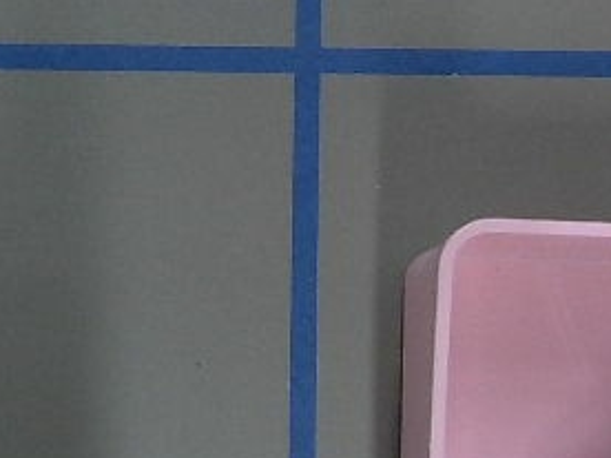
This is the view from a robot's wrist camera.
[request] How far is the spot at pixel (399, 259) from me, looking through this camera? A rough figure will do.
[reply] 40cm
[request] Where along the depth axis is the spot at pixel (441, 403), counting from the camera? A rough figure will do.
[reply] 30cm
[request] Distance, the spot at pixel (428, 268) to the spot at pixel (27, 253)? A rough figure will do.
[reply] 15cm
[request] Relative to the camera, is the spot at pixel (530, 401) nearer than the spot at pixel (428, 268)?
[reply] no
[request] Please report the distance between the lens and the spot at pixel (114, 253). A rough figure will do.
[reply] 39cm
